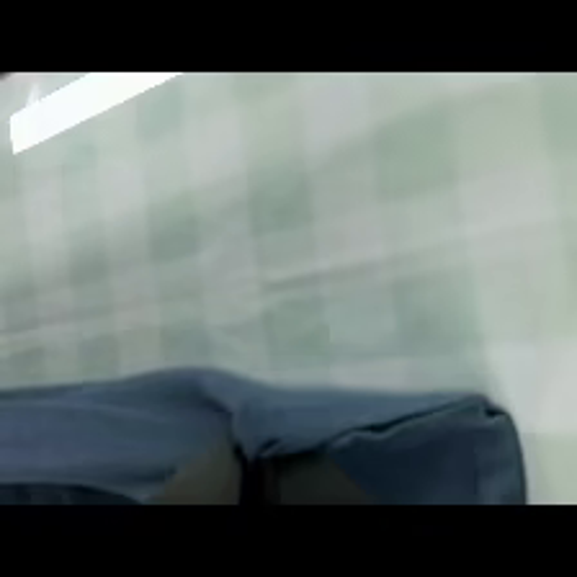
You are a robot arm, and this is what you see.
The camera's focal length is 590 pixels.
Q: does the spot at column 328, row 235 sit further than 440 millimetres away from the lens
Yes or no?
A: no
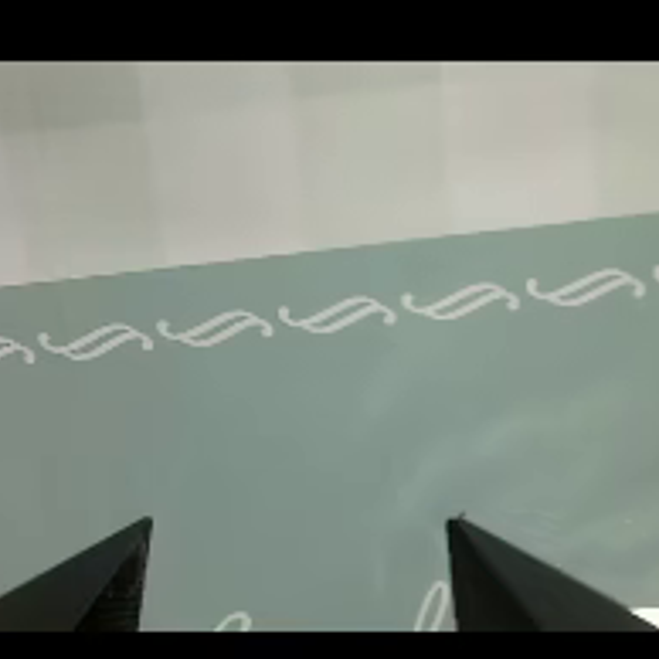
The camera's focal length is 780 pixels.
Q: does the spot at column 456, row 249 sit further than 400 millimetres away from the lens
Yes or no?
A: no
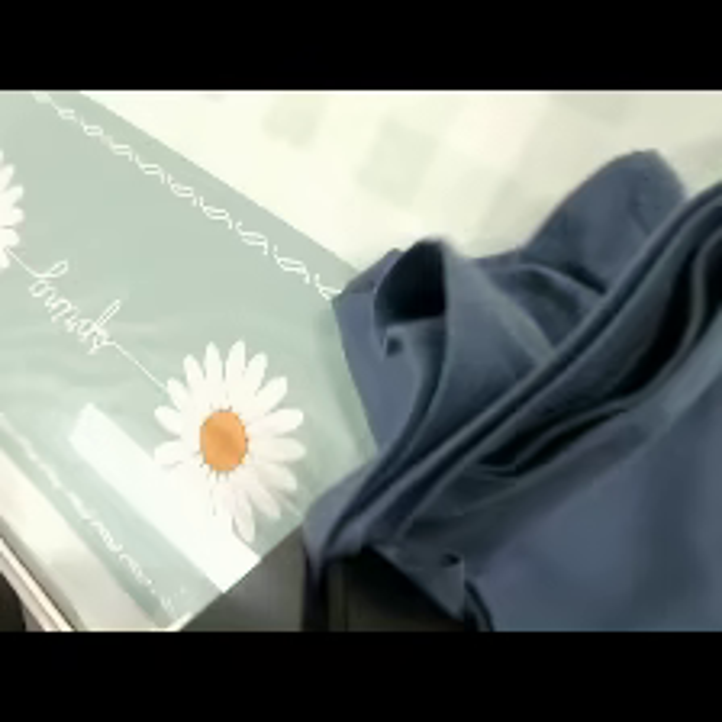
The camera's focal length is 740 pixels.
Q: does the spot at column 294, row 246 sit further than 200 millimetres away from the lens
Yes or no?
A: yes
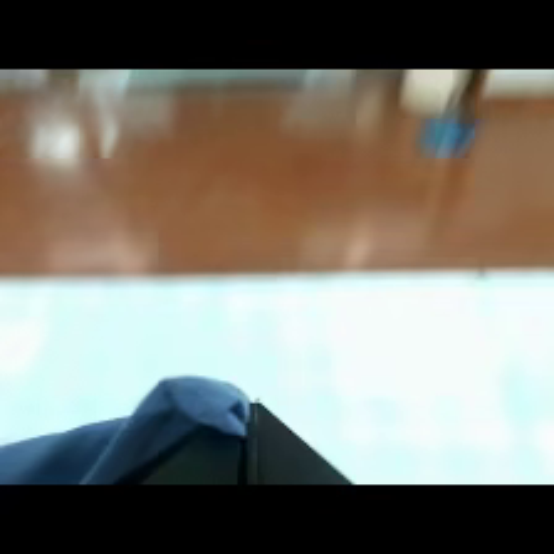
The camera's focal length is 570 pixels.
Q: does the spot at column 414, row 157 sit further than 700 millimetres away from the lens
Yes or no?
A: yes
